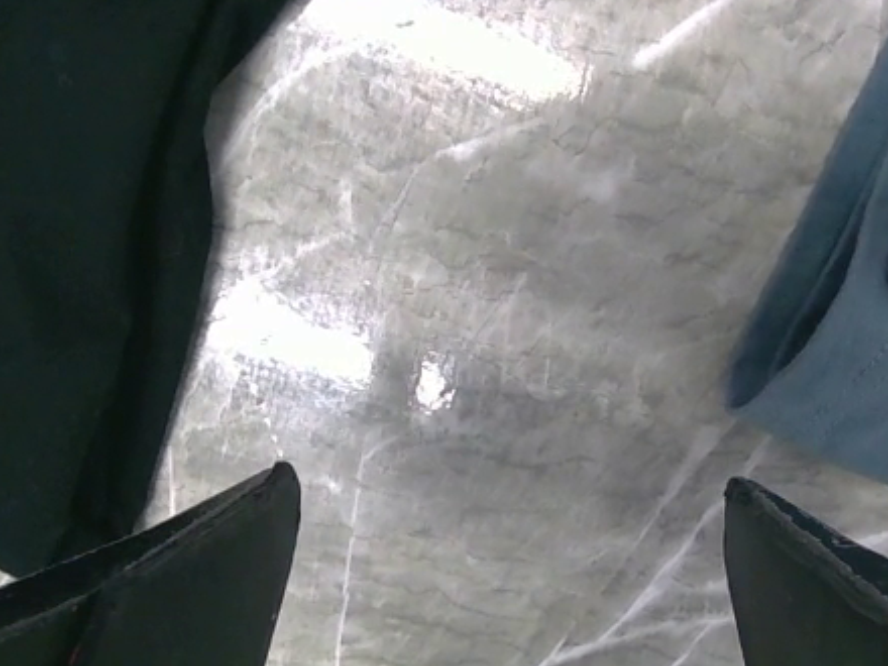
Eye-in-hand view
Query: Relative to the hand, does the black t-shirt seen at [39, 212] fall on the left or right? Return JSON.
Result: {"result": "left"}
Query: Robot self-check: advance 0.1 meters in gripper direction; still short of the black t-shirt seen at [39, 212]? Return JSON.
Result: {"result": false}
